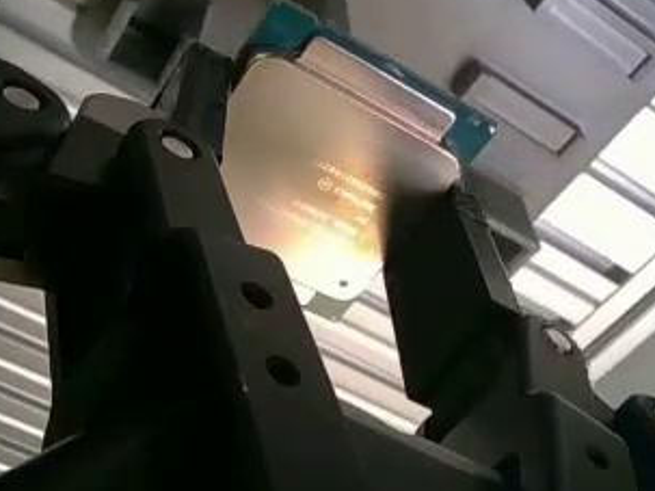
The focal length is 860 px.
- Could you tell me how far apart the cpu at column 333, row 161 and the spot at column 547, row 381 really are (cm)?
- About 5.0cm.
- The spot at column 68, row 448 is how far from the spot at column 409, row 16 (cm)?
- About 29.1cm.
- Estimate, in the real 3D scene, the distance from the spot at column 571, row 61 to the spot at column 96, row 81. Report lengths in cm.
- About 19.9cm.
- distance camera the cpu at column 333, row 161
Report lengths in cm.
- About 13.8cm.
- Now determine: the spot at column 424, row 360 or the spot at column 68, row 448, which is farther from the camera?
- The spot at column 424, row 360.
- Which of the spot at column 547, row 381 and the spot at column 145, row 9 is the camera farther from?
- The spot at column 145, row 9.
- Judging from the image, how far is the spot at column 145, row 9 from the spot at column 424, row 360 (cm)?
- About 23.3cm.
